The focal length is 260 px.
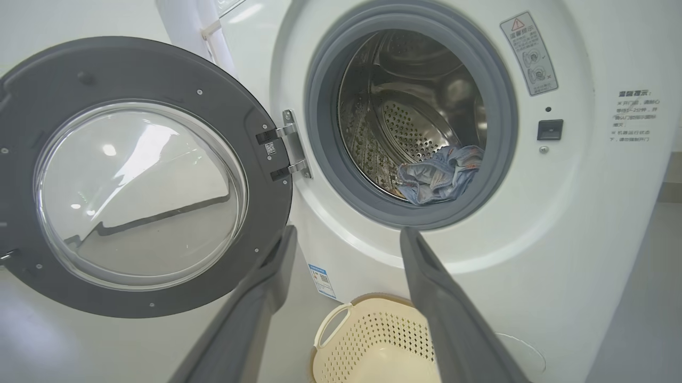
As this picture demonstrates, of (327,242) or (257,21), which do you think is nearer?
(257,21)

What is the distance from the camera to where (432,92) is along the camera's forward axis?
660 millimetres

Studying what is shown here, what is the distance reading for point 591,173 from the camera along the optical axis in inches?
9.98

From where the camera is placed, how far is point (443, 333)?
0.221 ft

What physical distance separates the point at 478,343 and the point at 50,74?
1.770ft

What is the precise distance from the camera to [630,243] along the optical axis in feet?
0.85

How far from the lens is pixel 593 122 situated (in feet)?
0.78

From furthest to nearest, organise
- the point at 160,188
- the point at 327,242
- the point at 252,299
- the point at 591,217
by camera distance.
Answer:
the point at 327,242 → the point at 160,188 → the point at 591,217 → the point at 252,299

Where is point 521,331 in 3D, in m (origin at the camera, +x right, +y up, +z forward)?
(0.290, -0.188, 0.403)

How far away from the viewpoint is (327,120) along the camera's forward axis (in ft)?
1.62

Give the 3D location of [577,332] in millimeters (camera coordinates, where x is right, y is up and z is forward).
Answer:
(333, -166, 346)

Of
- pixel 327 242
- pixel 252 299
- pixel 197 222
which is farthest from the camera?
pixel 327 242

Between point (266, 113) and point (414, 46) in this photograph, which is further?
point (414, 46)

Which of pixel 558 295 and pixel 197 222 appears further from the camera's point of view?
pixel 197 222

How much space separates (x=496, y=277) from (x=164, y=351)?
0.85 metres

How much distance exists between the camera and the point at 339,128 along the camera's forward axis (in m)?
0.54

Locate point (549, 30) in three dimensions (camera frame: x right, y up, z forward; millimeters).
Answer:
(199, 173, 234)

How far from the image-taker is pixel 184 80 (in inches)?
15.56

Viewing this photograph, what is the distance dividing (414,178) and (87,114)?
0.54 metres

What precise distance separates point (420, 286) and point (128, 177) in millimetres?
438

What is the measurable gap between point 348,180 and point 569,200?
0.35 m

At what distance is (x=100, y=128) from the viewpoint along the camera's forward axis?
0.35 m

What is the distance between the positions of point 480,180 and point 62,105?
57.6cm
